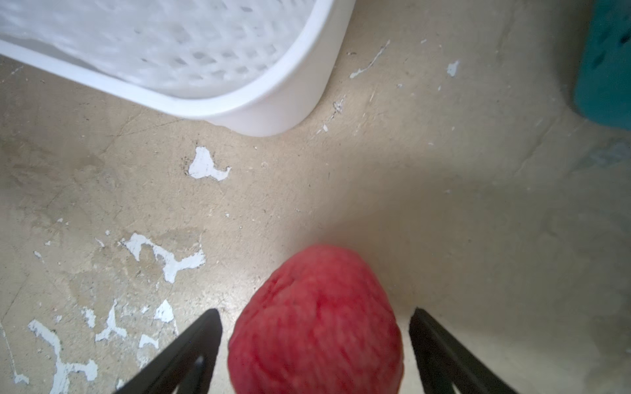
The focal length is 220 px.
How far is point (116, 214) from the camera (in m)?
0.162
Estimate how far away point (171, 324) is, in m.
0.150
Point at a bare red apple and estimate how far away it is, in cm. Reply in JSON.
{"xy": [317, 334], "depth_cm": 7.0}
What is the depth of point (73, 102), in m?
0.175
